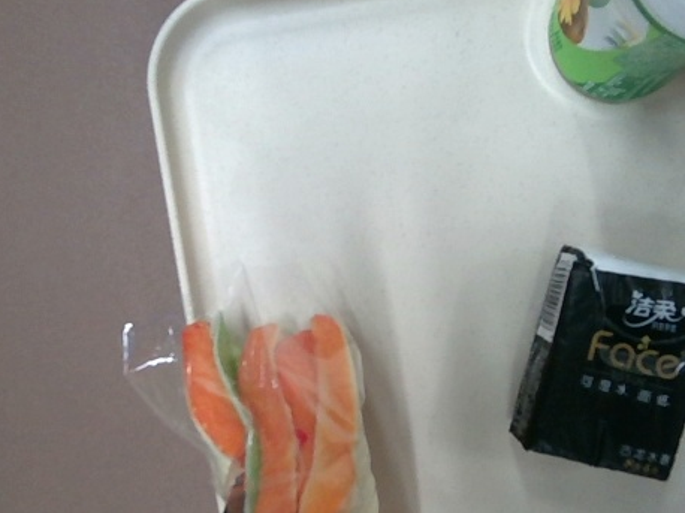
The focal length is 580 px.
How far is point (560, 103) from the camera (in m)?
0.210
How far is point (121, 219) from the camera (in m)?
0.223
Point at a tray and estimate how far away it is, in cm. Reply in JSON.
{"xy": [374, 136], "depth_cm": 21.4}
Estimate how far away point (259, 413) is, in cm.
14.6
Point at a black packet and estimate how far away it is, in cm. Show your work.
Position in the image: (627, 326)
Edge pixels: (590, 464), (645, 265)
Size in pixels = sqrt((645 - 590)**2 + (464 - 265)**2) = 206 px
Real size ~ 6.9 cm
Depth = focal length * real size / size in pixels = 580 * 6.9 / 206 = 19.4 cm
